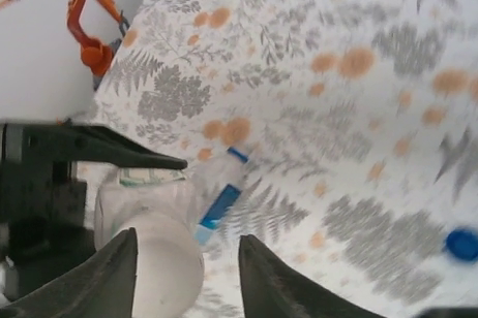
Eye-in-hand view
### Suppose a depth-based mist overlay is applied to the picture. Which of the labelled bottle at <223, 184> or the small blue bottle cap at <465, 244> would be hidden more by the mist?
the labelled bottle

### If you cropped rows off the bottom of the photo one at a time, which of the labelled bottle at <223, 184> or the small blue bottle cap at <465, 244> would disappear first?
the small blue bottle cap

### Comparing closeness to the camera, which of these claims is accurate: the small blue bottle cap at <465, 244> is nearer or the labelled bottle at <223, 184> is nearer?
the small blue bottle cap is nearer

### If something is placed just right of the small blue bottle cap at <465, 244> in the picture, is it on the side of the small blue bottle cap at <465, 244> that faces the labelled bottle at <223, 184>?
no

